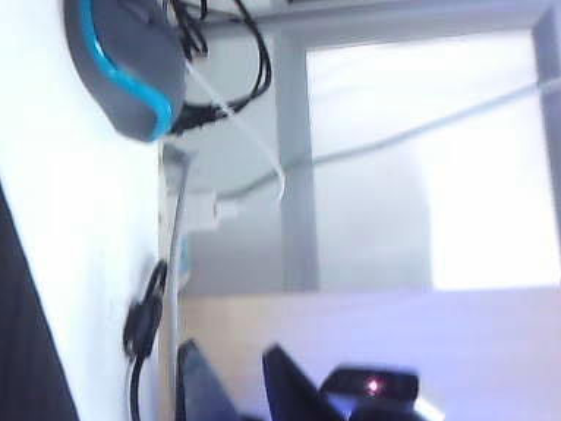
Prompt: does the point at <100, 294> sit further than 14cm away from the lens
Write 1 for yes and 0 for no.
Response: 1

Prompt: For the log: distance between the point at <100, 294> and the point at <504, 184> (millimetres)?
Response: 535mm

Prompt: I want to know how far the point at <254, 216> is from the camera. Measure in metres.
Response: 0.705m

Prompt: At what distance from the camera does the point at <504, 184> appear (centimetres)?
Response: 70.0cm

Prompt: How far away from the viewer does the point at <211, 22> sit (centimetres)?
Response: 70.6cm

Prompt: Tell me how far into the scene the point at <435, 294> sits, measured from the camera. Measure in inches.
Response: 21.6in

